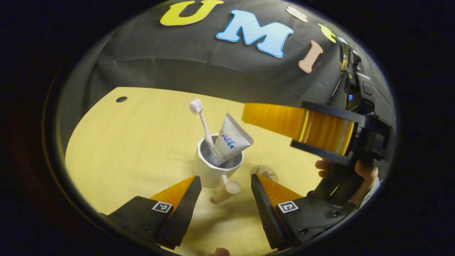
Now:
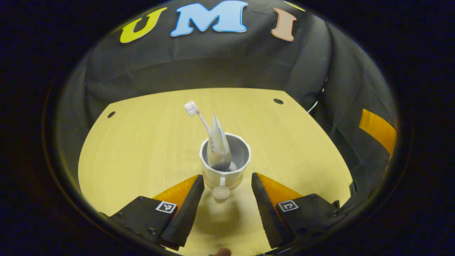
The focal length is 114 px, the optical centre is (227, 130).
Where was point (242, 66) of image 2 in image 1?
[264, 88]
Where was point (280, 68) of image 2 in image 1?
[291, 96]
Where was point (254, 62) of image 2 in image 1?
[274, 86]
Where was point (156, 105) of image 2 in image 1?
[175, 103]
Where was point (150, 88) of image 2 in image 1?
[169, 84]
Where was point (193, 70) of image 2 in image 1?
[222, 79]
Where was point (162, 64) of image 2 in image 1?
[194, 62]
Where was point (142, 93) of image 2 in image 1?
[157, 86]
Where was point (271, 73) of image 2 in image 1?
[283, 99]
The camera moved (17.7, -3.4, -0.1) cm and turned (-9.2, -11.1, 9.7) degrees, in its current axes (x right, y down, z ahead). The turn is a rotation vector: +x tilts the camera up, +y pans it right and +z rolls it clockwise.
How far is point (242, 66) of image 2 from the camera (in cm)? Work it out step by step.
Same point in image 1: (264, 88)
Lens distortion: too large to triangulate
Depth by eye ≈ 47.4 cm
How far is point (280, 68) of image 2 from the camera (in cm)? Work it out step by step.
Same point in image 1: (291, 96)
Lens distortion: too large to triangulate
Depth by eye ≈ 49.9 cm
